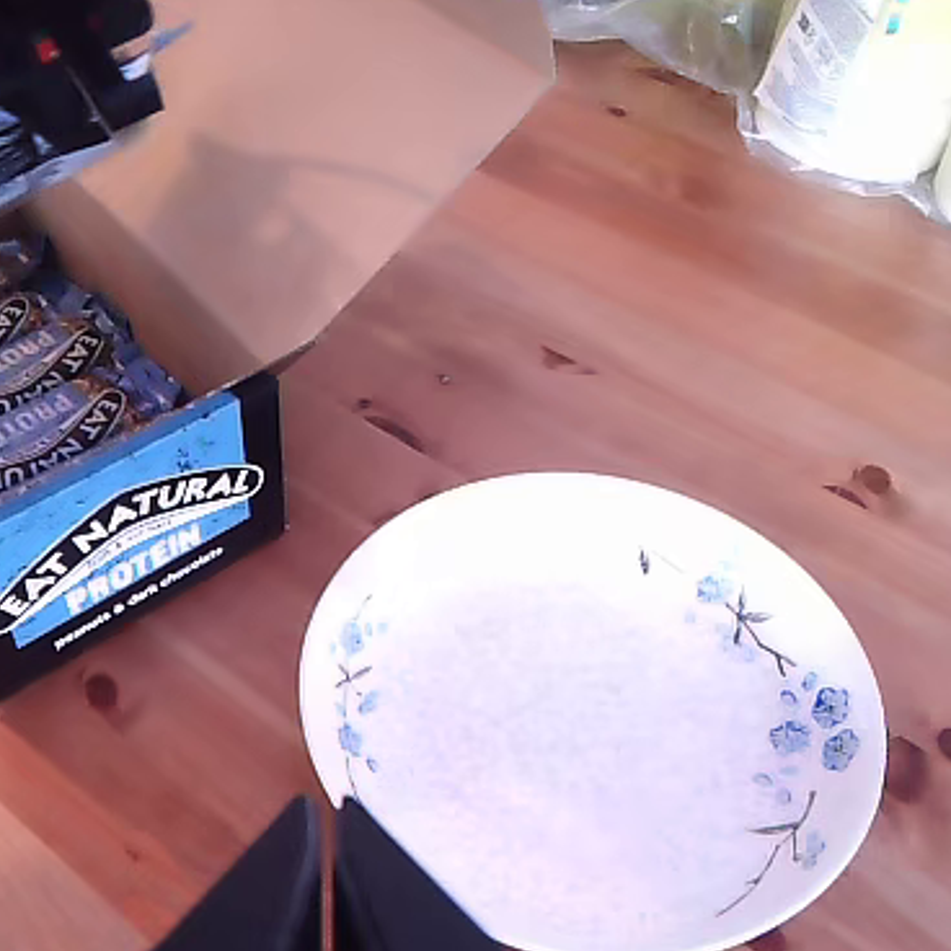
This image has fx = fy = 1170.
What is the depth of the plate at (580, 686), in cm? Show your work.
Actual span ≈ 19.1 cm
Edges: (386, 527), (815, 897)
Apparent span = √((815 − 386)² + (897 − 527)²) = 567 px
Depth = focal length × actual span / apparent span = 1170 × 19.1 / 567 = 39.4 cm
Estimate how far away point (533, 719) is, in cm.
42.3
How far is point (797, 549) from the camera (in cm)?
47.8
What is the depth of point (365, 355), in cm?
55.8
